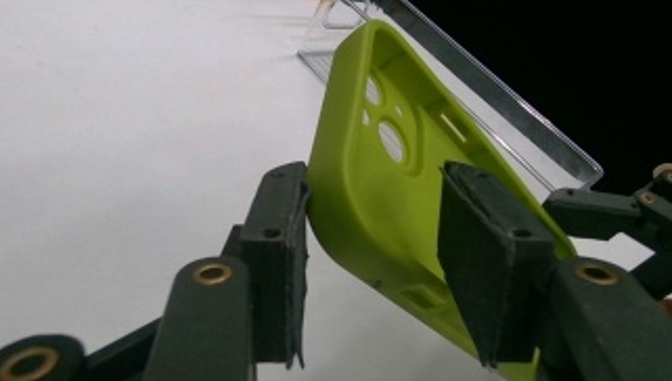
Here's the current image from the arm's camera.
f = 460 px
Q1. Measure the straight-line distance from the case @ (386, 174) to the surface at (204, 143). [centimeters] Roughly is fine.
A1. Somewhere around 16 cm.

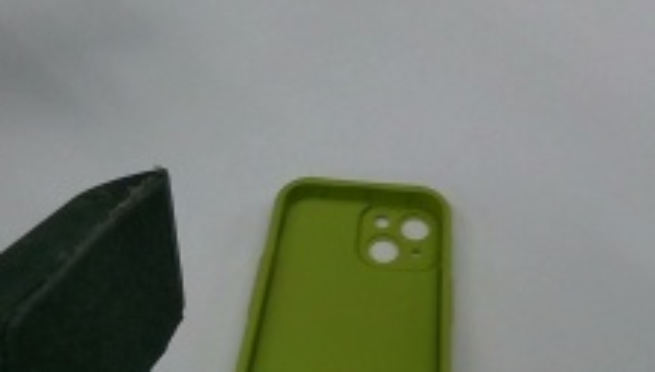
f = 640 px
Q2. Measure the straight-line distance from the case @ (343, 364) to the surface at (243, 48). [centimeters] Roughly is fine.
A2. Somewhere around 20 cm.

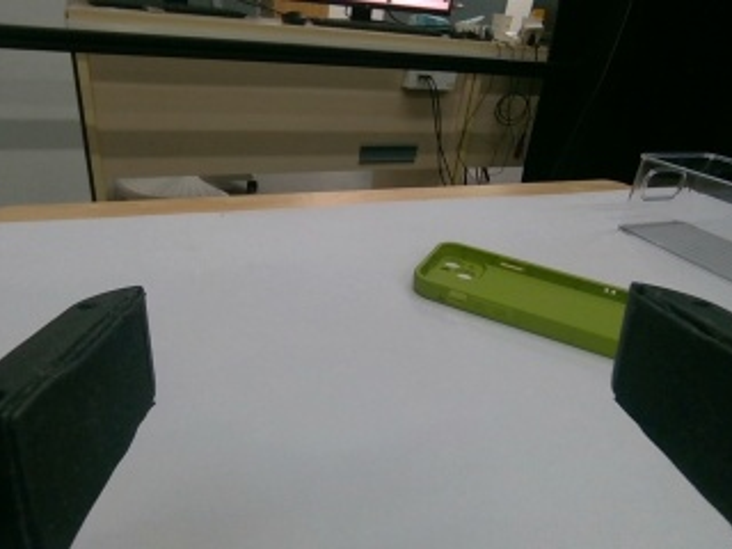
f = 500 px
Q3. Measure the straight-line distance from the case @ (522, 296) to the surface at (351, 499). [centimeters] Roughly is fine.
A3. Somewhere around 21 cm.

